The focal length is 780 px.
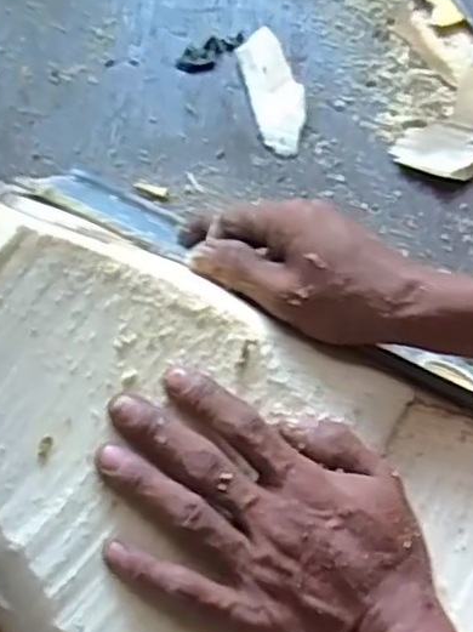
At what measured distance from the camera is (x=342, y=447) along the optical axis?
38.5 cm

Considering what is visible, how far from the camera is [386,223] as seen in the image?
0.616m

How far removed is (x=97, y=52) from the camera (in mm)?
694

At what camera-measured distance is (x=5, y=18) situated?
0.706 metres

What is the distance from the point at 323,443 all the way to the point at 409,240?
27.0 centimetres

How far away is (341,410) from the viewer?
410mm

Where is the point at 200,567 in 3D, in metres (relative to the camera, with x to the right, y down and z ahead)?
(-0.017, 0.121, 0.374)

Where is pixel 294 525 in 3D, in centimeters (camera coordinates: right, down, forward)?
(2.7, 9.7, 36.2)

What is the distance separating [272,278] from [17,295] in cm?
13.0

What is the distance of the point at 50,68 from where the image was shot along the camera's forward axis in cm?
68.5

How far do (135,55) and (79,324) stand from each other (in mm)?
383

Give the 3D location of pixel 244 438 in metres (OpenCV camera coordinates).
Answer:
(0.004, 0.059, 0.374)

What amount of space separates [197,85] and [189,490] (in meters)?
0.418

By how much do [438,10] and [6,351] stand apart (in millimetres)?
522

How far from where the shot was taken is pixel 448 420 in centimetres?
42.5

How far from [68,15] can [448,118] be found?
0.349 m

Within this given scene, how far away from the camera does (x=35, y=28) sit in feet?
2.303

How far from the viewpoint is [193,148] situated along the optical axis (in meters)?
0.648
